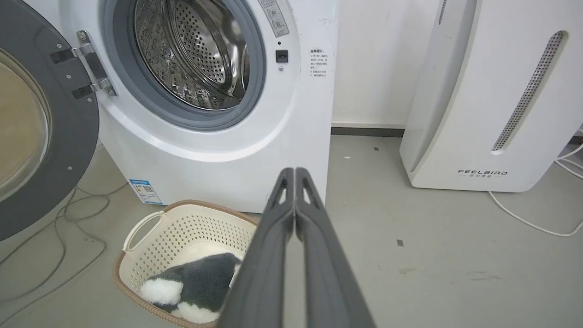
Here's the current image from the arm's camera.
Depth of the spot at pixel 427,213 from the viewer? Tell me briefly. Looks like 0.717 m.
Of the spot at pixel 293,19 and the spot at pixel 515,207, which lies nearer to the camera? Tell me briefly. Looks like the spot at pixel 293,19.
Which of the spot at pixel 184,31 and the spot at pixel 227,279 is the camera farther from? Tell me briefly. That's the spot at pixel 184,31.
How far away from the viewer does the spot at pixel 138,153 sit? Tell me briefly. Roughly 0.615 m from the viewpoint.
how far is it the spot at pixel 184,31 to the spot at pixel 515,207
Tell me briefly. That's roughly 1.220 m.
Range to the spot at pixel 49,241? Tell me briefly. It's about 0.710 m away.
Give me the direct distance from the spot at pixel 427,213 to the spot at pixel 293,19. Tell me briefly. They're about 0.681 m apart.
